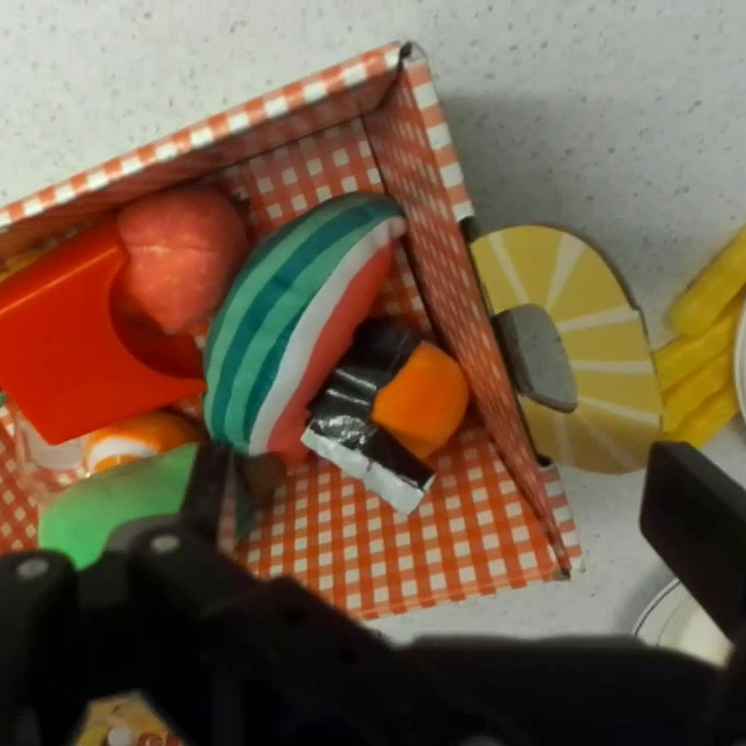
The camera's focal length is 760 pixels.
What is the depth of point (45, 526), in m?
0.281
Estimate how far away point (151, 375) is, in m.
0.288
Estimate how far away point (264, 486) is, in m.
0.306
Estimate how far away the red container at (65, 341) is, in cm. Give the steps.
Real size ≈ 6.8 cm
Edges: (31, 266), (127, 419)
Size in the image = √((127 - 31)² + (419 - 266)²) = 181 px
Distance from the camera = focal length × real size / size in the image = 760 × 6.8 / 181 = 28.6 cm
